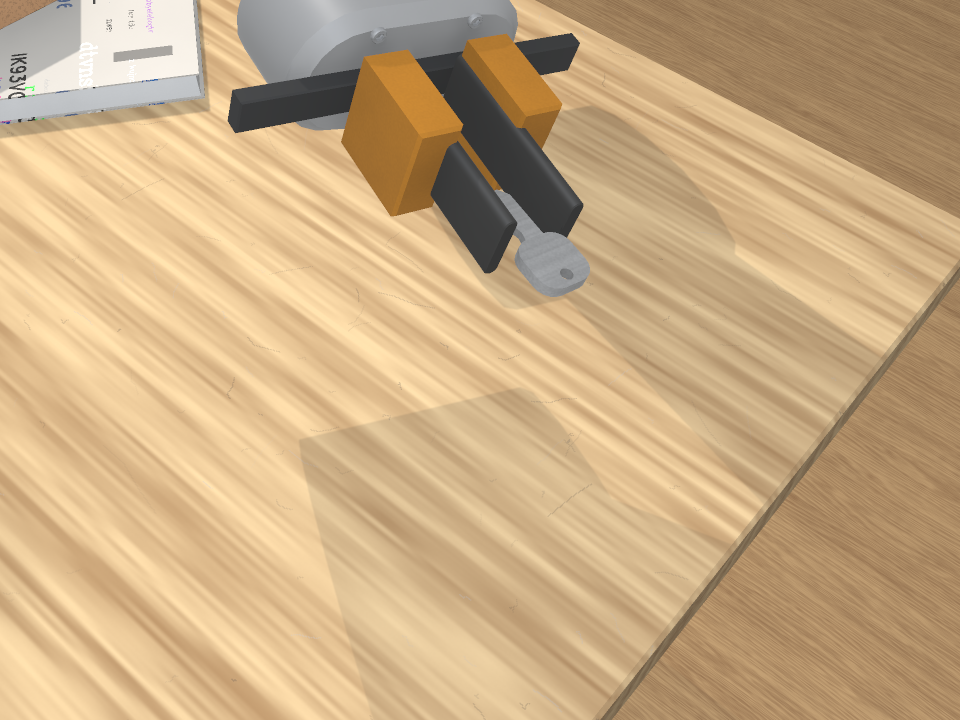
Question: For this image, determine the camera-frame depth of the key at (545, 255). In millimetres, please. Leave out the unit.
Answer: 304

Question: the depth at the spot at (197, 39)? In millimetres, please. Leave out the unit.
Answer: 615

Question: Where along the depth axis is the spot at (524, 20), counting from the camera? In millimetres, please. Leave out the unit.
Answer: 628

